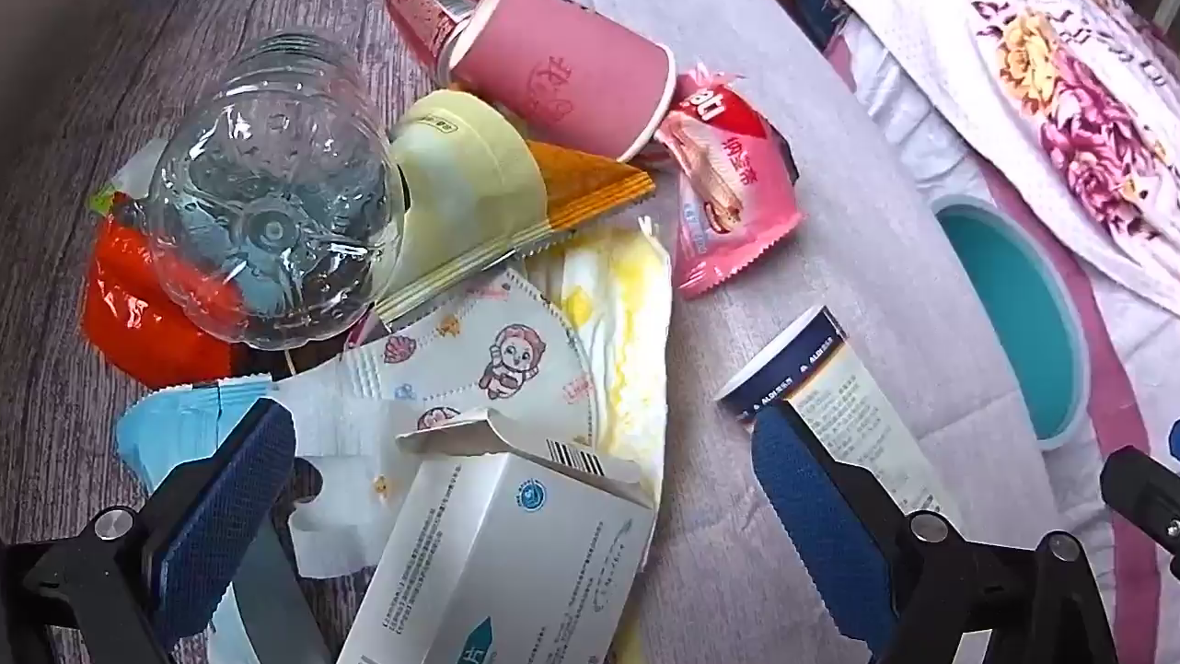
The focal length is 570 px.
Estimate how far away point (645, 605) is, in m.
0.165
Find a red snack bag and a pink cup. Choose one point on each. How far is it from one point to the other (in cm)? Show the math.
Red snack bag: at (738, 203), depth ~ 23.2 cm
Pink cup: at (595, 87), depth ~ 22.8 cm
Offset in the image plane ~ 8.0 cm
Depth offset = 23.2 - 22.8 = 0.4 cm
Total distance = sqrt(offset in the image plane**2 + depth offset**2) = sqrt(8.0**2 + 0.4**2) = 8.0 cm
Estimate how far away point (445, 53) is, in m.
0.269
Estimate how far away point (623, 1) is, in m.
0.381
